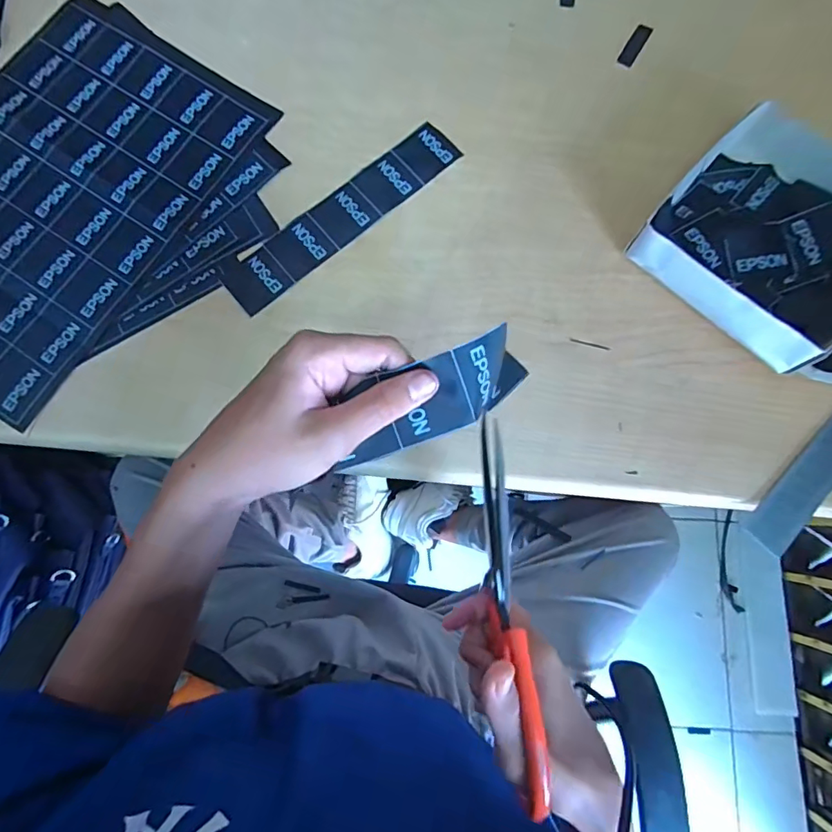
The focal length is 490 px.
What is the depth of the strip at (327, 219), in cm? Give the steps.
Endpoints: (233, 298), (445, 138)
True size ≈ 19.4 cm
Size in the image = √((445 − 233)² + (298 − 138)²) = 266 px
Depth = focal length × true size ÷ size in the image = 490 × 19.4 ÷ 266 = 35.7 cm
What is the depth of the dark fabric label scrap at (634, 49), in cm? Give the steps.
Endpoints: (647, 25), (621, 65)
True size ≈ 3.7 cm
Size in the image = √((647 − 621)² + (65 − 25)²) = 48 px
Depth = focal length × true size ÷ size in the image = 490 × 3.7 ÷ 48 = 37.8 cm
